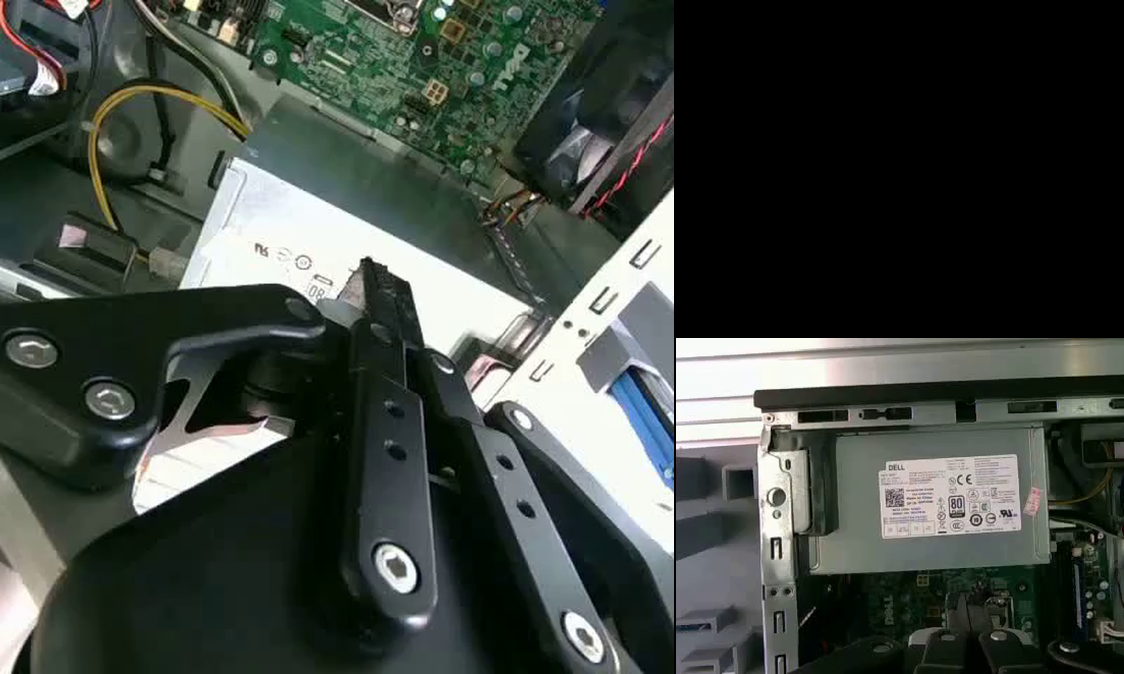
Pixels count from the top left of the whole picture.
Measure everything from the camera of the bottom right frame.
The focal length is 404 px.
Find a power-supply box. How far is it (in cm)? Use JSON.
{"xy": [932, 497], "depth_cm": 22.2}
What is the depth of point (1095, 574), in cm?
36.1
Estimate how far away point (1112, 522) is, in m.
0.365
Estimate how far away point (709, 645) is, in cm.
36.3
